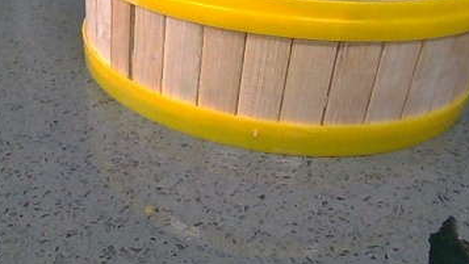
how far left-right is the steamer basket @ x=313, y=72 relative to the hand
Right: 0.052 meters.
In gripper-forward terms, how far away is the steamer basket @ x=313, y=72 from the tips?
0.115 meters.
